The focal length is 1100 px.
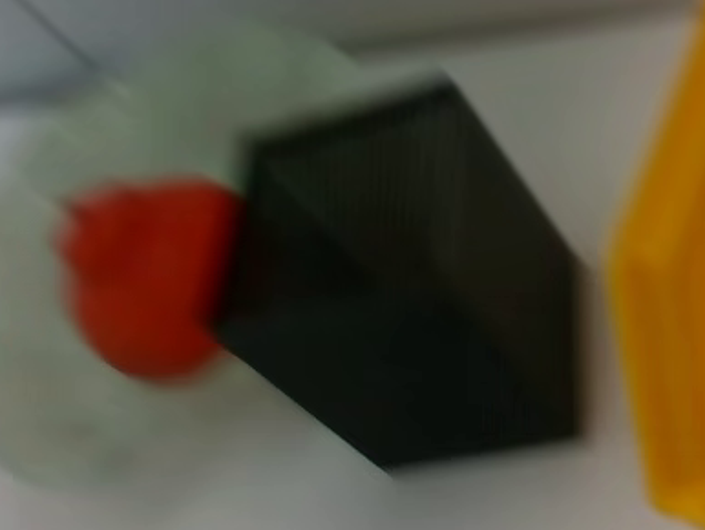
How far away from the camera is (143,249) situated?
421 millimetres

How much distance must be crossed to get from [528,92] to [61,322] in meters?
0.226

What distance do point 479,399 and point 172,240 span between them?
15.0cm

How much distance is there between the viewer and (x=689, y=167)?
243mm

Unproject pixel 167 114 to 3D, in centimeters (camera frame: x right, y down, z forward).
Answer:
(-8.7, -7.1, 51.8)

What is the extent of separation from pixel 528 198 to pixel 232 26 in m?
0.197

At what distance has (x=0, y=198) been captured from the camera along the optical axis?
50.7cm

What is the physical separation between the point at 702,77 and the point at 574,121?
16.5cm

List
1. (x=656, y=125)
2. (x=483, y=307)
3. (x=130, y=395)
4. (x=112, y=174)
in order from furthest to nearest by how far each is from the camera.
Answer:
(x=112, y=174) → (x=130, y=395) → (x=656, y=125) → (x=483, y=307)

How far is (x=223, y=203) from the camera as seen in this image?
1.433 ft

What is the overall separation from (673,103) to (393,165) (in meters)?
0.109

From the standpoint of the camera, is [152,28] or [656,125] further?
[152,28]

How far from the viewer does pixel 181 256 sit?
0.423 m

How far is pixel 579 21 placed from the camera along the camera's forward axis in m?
0.448

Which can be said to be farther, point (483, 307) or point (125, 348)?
point (125, 348)

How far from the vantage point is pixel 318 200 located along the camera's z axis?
1.175ft

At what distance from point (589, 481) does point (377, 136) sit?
0.398ft

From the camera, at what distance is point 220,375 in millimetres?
426

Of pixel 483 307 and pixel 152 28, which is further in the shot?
pixel 152 28

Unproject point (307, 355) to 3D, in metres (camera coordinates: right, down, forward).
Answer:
(-0.013, 0.026, 0.315)

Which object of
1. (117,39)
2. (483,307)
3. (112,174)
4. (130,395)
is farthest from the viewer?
(117,39)

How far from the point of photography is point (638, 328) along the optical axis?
0.241 metres

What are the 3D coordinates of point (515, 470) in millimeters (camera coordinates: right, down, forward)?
(51, 64, 348)
